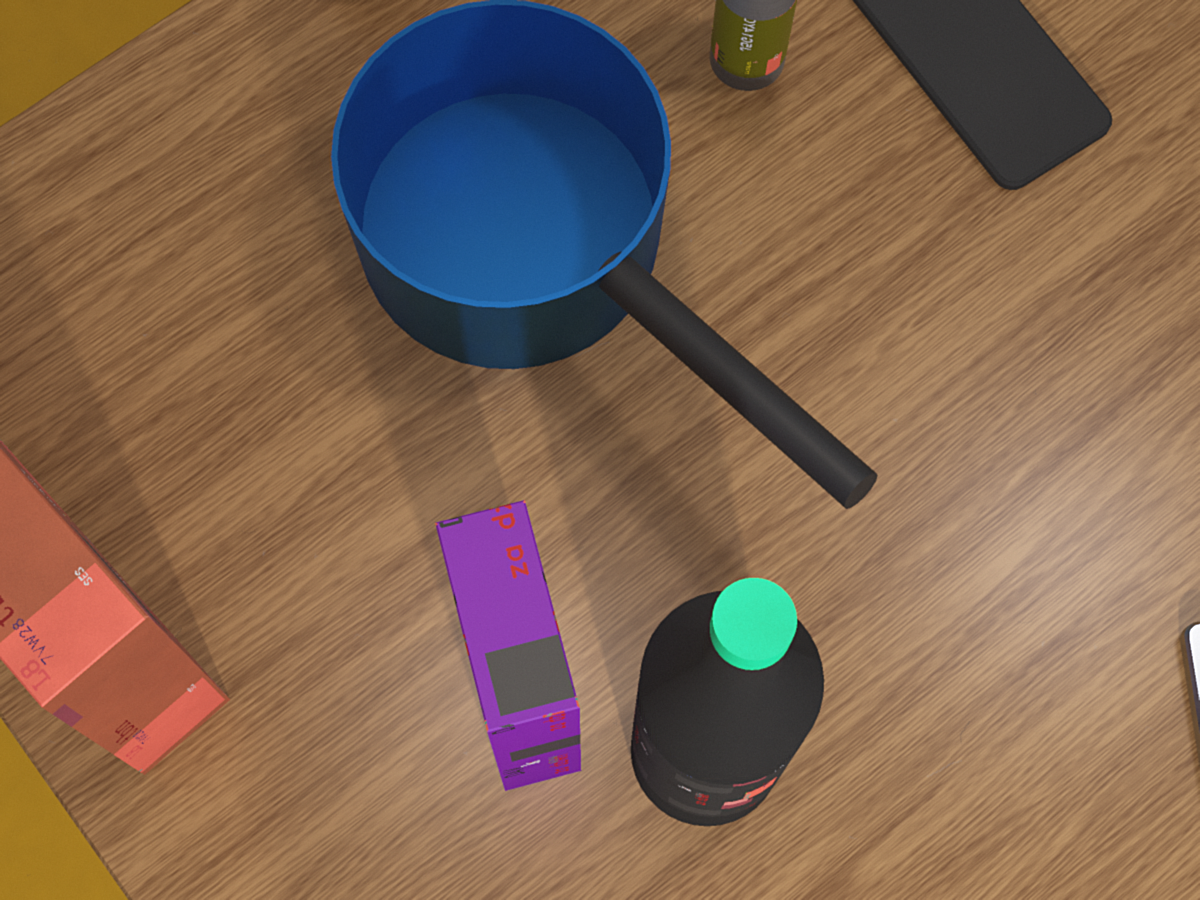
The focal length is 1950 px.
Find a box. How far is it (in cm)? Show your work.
Pixel: (513, 644)
Edge pixels: (469, 656), (559, 634)
Apparent span = √((559 - 469)² + (656 - 634)²) = 93 px
Real span ≈ 3.9 cm
Depth = focal length · real span / apparent span = 1950 · 3.9 / 93 = 81.8 cm
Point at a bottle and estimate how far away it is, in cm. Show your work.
Pixel: (724, 702)
Edge pixels: (645, 648), (797, 750)
Apparent span = √((797 - 645)² + (750 - 648)²) = 183 px
Real span ≈ 7.4 cm
Depth = focal length · real span / apparent span = 1950 · 7.4 / 183 = 78.9 cm
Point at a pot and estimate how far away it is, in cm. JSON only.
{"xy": [534, 206], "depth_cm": 106.3}
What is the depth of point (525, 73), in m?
1.062
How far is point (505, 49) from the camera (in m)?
1.039
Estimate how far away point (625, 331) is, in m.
1.046
